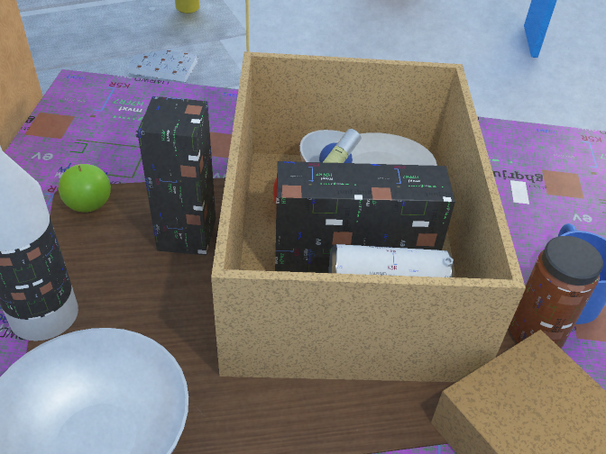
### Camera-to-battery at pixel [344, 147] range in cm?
That's 82.4 centimeters.

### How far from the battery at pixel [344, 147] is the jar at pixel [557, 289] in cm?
Straight line: 30.2 centimeters.

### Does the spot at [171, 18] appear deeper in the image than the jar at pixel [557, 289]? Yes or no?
yes

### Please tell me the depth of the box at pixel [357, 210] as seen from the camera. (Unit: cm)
75.5 centimeters or so.

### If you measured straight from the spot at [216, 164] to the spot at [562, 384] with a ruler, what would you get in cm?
Close to 57.5 centimeters.

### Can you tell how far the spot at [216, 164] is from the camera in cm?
About 100.9 centimeters from the camera.

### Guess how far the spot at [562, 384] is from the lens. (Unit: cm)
68.1 centimeters from the camera.

